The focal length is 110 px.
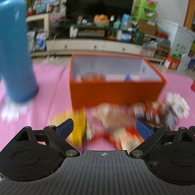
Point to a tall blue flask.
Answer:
(12,49)

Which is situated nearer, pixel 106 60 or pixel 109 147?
pixel 109 147

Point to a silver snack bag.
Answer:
[94,78]

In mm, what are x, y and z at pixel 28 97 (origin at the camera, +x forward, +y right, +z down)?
(307, -219, 2)

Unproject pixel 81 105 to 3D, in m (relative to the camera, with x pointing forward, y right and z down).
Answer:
(0.295, -0.042, 0.022)

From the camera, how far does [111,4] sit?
1.19 m

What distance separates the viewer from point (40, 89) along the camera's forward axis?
365 millimetres

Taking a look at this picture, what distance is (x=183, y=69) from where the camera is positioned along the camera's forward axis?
1628 millimetres

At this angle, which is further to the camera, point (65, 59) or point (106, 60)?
point (65, 59)

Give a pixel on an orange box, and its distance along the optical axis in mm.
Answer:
(115, 90), 271 mm

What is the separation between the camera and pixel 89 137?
23.7 centimetres

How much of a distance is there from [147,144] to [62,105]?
28.8 centimetres

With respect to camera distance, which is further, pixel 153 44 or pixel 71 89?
pixel 153 44

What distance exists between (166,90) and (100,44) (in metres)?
1.21

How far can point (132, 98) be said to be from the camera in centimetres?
30.2

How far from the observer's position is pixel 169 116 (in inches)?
10.27

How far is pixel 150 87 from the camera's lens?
0.927ft

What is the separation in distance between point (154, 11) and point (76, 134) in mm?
2149

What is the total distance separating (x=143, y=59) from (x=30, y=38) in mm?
1570

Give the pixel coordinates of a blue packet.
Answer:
(127, 76)

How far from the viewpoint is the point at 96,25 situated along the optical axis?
4.259 ft
